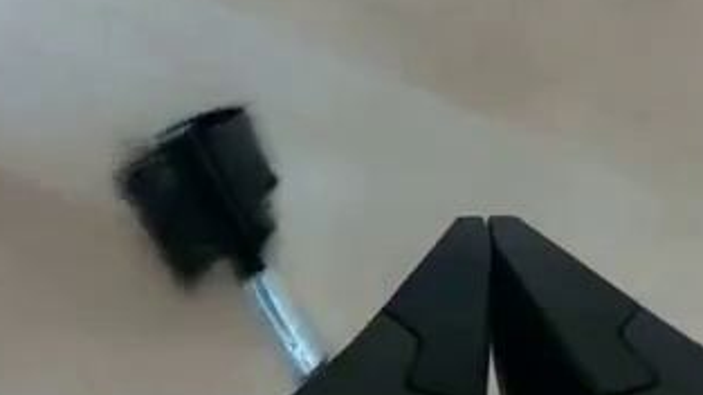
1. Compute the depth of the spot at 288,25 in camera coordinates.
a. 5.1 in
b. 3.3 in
a.
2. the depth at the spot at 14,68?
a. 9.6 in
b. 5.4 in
b.
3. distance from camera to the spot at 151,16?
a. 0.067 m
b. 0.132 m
b.
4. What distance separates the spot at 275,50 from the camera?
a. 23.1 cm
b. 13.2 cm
b.
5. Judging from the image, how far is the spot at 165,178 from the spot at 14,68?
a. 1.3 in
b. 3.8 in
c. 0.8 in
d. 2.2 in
a.
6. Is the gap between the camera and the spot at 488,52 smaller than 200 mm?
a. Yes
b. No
a.
